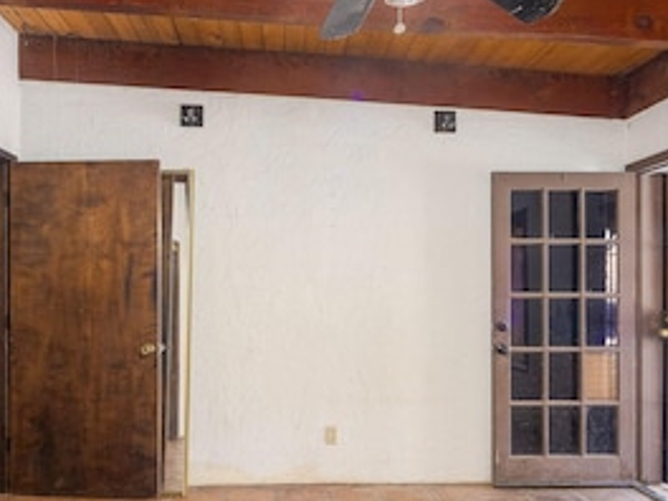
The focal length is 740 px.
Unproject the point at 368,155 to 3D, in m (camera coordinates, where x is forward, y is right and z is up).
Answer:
(4.69, 0.23, 0.60)

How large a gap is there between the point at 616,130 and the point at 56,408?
380cm

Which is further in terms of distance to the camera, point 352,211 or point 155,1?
point 352,211

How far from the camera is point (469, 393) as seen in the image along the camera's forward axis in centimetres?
464

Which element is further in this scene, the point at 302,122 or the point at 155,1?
the point at 302,122

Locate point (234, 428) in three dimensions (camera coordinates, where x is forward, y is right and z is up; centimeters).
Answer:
(463, -60, -110)

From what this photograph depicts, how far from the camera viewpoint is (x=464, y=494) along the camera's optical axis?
4.37m

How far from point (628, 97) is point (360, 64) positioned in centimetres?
169

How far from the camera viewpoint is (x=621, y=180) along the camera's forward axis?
4.51 metres

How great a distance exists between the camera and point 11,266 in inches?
175

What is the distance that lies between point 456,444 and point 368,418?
581 mm

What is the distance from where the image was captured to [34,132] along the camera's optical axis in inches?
184

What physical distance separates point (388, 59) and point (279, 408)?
7.41 feet

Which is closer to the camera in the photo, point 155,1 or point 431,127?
point 155,1

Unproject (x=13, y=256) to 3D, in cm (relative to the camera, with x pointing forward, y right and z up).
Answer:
(445, -183, -4)

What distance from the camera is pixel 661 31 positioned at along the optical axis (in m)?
3.30

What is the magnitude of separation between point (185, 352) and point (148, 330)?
364 mm

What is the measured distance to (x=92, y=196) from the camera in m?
4.40

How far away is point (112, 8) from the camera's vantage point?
11.0ft

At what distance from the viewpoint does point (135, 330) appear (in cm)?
435

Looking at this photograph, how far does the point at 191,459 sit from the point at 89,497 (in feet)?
1.97
